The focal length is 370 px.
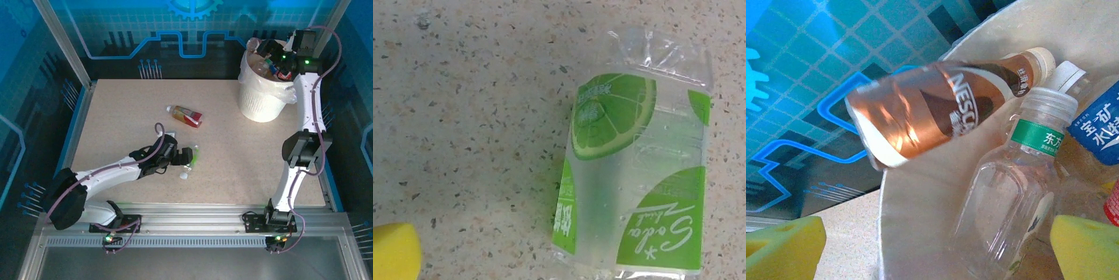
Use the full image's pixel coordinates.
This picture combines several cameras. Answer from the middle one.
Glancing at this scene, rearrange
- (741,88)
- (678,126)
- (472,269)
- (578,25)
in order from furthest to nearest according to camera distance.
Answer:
1. (741,88)
2. (578,25)
3. (472,269)
4. (678,126)

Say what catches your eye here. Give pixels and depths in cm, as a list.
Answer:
- green lime label [636,167]: 13.8 cm

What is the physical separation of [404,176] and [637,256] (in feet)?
0.345

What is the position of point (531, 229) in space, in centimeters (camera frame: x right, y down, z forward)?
(-1.3, 4.3, 18.1)

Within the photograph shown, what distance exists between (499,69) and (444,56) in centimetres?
2.6

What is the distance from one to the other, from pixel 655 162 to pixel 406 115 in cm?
11.2

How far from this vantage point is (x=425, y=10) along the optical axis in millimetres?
177

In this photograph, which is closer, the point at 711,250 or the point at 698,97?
the point at 698,97

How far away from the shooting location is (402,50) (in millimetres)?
173

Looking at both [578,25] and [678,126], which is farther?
[578,25]

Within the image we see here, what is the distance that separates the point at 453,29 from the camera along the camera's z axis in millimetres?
180

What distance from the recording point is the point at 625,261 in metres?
0.132

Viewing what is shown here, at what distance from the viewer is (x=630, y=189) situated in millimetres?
136

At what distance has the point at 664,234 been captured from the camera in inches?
5.37

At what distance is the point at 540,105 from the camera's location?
0.189 meters

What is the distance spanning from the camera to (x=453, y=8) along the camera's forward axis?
0.181 m

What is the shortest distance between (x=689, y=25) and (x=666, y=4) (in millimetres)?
21

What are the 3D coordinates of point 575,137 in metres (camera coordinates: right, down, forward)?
(0.007, -0.001, 0.155)
